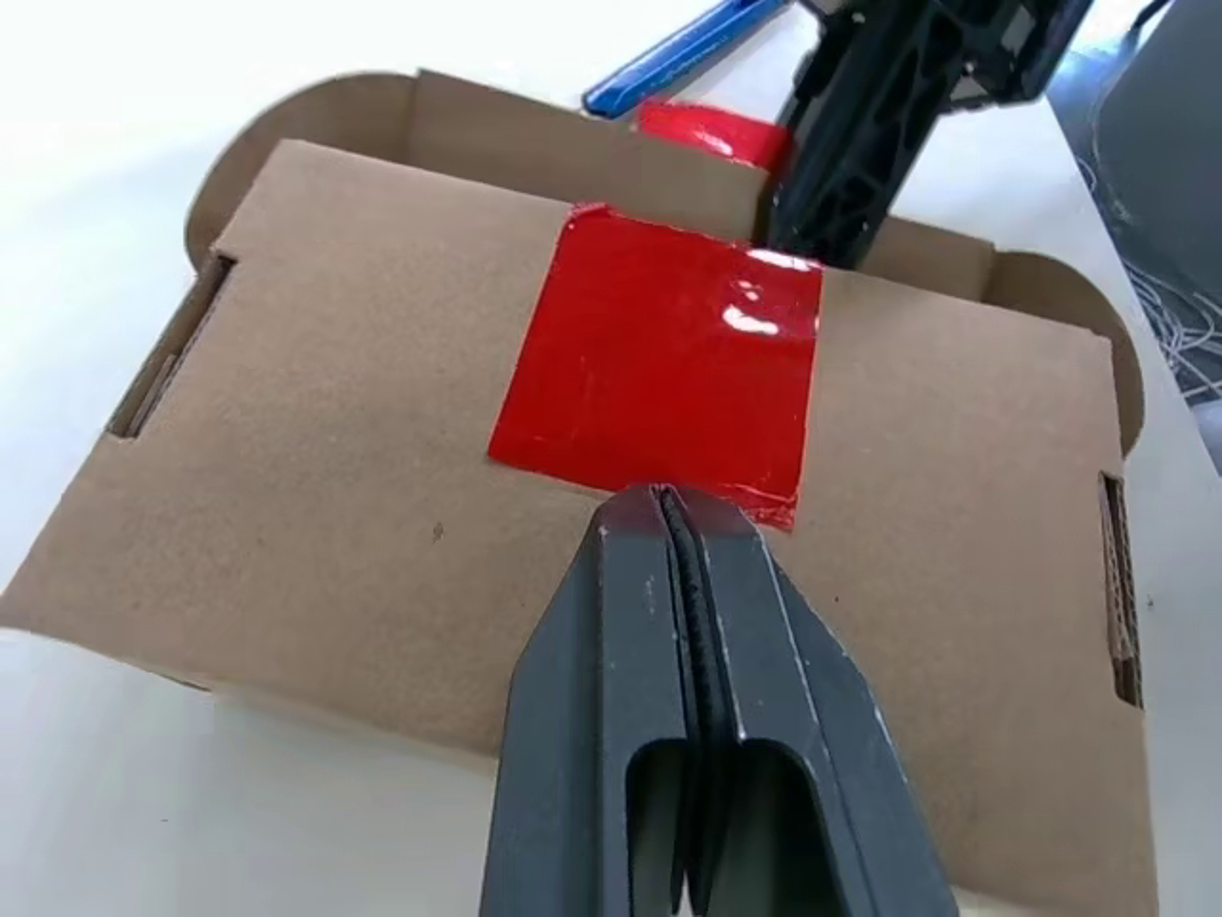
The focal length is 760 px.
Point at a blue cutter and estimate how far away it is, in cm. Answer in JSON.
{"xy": [678, 54], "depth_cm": 25.3}
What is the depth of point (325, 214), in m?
0.12
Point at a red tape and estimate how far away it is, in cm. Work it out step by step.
Location: (657, 363)
Endpoints: (527, 328), (808, 402)
Size in the image = sqrt((808 - 527)**2 + (402 - 328)**2) = 291 px
True size ~ 4.5 cm
Depth = focal length * true size / size in the image = 760 * 4.5 / 291 = 11.8 cm
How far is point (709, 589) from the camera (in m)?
0.07
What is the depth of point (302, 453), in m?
0.11
